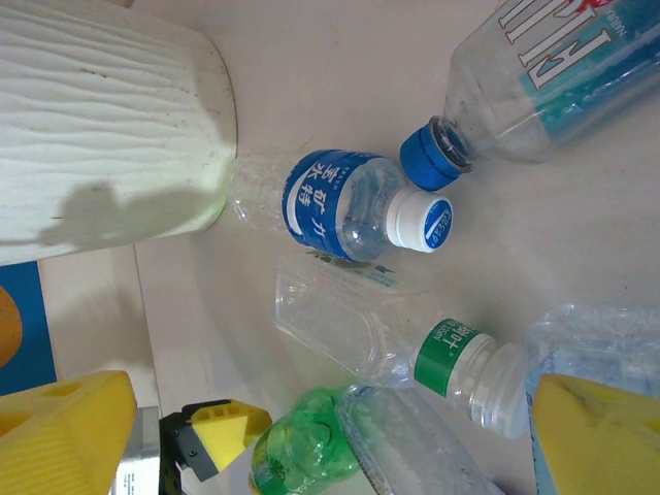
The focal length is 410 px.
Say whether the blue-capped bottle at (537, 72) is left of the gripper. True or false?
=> False.
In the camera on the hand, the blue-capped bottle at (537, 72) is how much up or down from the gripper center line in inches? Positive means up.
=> 2.5
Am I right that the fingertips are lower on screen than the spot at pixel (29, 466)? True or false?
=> False.
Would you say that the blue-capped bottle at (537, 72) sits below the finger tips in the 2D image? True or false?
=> False.
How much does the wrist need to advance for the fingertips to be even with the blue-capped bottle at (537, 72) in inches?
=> 3.3
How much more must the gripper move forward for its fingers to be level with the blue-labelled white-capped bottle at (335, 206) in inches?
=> 5.0
